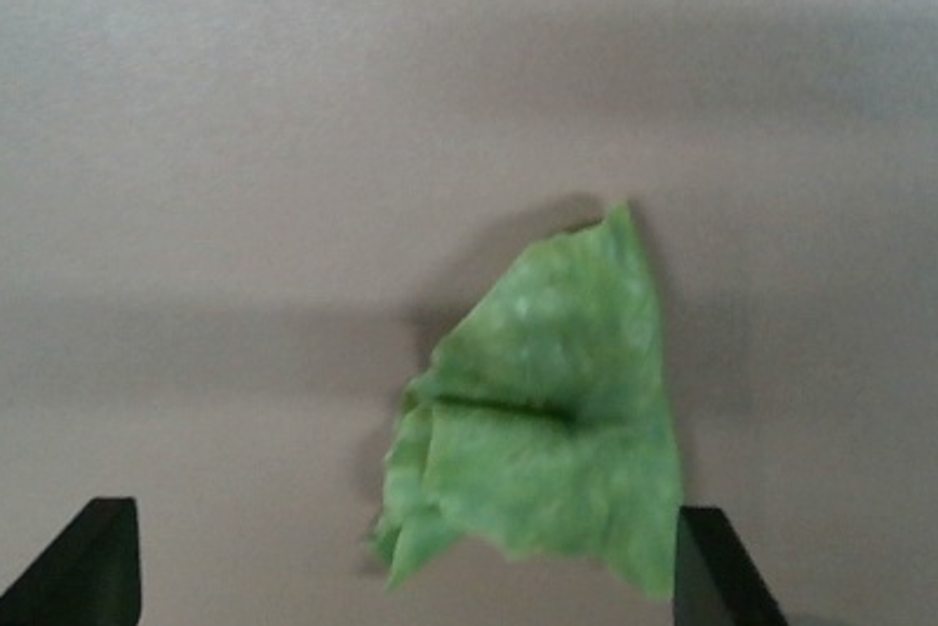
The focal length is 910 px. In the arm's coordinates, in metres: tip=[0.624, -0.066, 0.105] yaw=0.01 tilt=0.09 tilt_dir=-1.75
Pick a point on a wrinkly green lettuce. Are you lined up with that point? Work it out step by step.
Wrinkly green lettuce: pixel (544, 420)
Spot straight below the gripper: (435, 362)
Error right in the image ≈ 0.031 m
Error up in the image ≈ -0.016 m
Image right, in the arm's axes = (cos(yaw), sin(yaw)) = (cos(0.01), sin(0.01)) = (1.000, 0.010)
Image up, in the arm's axes = (-sin(yaw), cos(yaw)) = (-0.010, 1.000)
Move = error right × image right + error up × image up = 0.031 × (1.000, 0.010) + (-0.016) × (-0.010, 1.000) = (0.031, -0.016) m
Goal = tip + move = (0.624, -0.066) + (0.031, -0.016) = (0.655, -0.082) m
Length of the move = √(0.031² + (-0.016)²) = 0.035 m
Lined up (within 0.02 m)? 0.035 ≥ 0.02, so no
